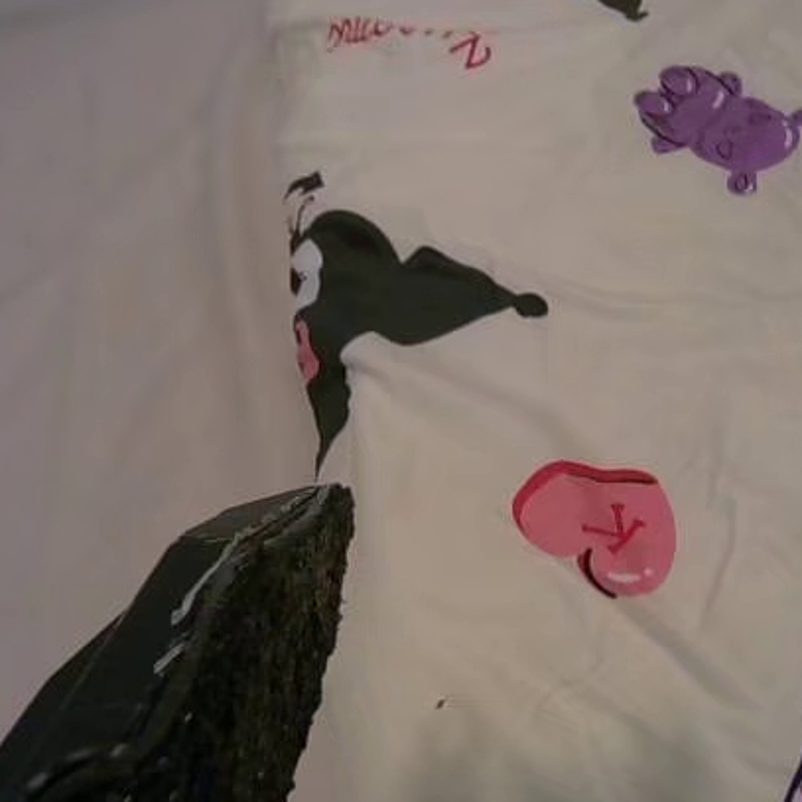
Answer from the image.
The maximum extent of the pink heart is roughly 2.9 inches.
